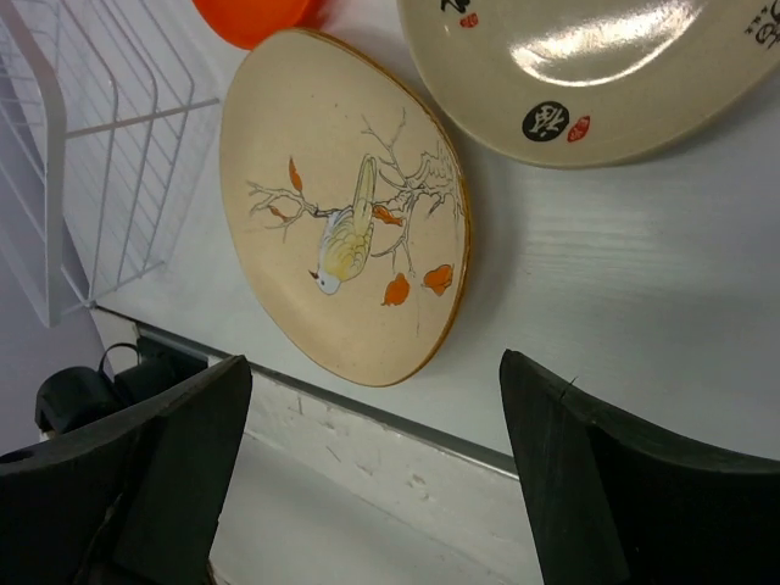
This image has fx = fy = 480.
Operator: The tan plate at [345, 191]: nearer than 0.11 m to the end effector's fingertips? (Y/N)
Robot: N
Operator: How far am I from the dish rack at [134, 88], measured at the fingertips (m)?
Robot: 0.405 m
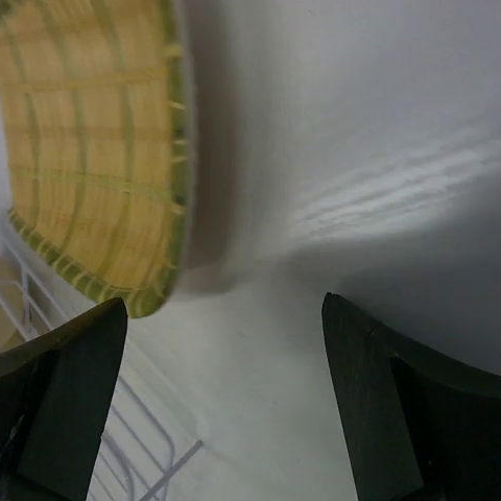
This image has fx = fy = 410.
Operator: The dish rack at [143, 453]: nearer than 0.3 m to the end effector's fingertips? (Y/N)
Robot: Y
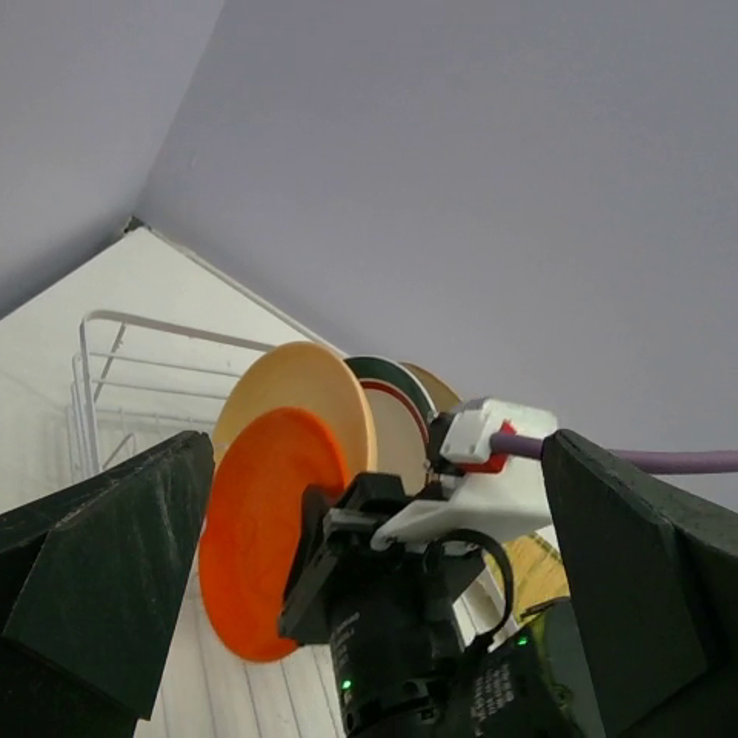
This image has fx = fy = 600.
Operator: The tan plate at [299, 375]: nearer than 0.8 m to the end effector's fingertips? (Y/N)
Robot: Y
